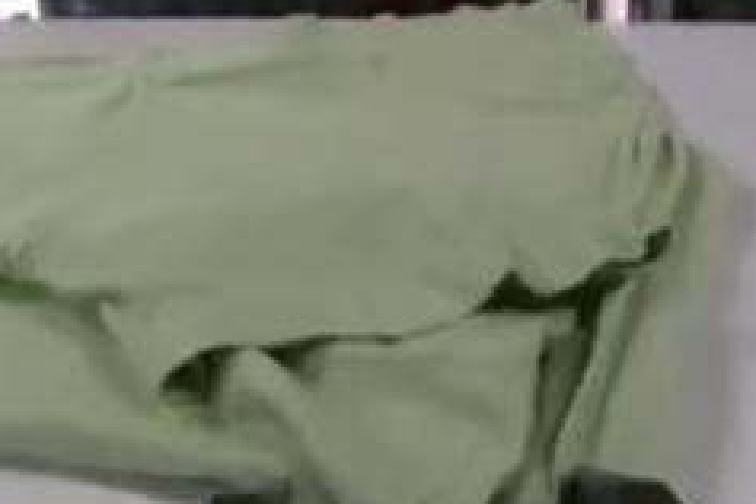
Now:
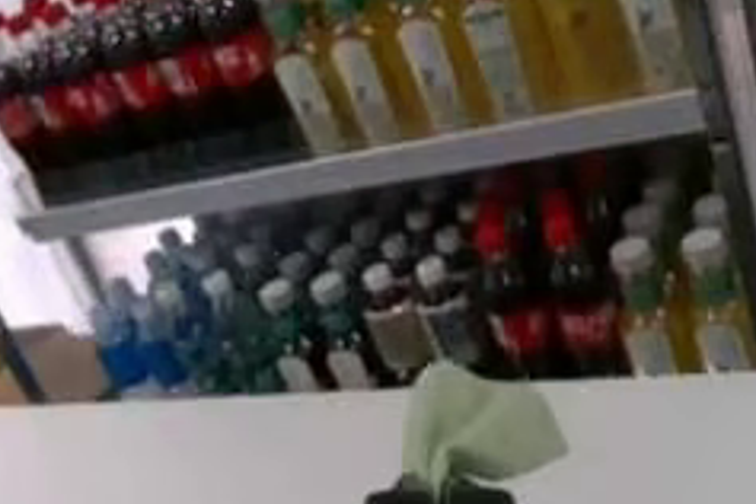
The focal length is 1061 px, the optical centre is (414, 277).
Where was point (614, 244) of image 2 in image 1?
hidden
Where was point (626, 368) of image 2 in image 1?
hidden
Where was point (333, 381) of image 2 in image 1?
hidden
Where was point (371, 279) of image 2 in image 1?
hidden
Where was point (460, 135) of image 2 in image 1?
out of view
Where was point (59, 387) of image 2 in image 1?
out of view
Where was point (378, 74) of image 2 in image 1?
out of view
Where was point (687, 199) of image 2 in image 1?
hidden
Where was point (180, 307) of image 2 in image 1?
hidden
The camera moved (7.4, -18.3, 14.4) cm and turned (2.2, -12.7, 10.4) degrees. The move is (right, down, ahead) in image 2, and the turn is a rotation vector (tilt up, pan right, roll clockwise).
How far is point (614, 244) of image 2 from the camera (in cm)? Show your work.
Match in image 1: hidden, so can't triangulate
Depth by eye ≈ 106.8 cm
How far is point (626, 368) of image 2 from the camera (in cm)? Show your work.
Match in image 1: hidden, so can't triangulate
Depth by eye ≈ 108.0 cm
